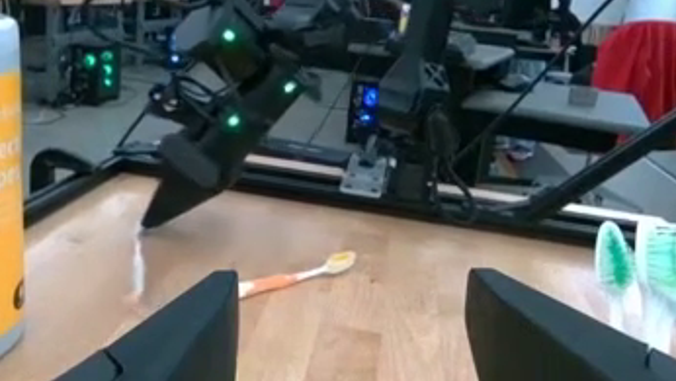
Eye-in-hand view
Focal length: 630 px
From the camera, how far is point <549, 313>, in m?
Approx. 0.088 m

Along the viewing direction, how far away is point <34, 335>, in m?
Approx. 0.428 m

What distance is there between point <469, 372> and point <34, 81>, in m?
Approx. 4.837 m

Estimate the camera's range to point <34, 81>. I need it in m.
Approx. 4.570 m

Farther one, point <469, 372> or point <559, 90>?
Point <559, 90>

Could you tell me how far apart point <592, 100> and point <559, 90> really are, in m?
Approx. 0.098 m

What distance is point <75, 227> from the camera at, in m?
Approx. 0.614 m

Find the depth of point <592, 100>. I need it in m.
Approx. 1.503 m

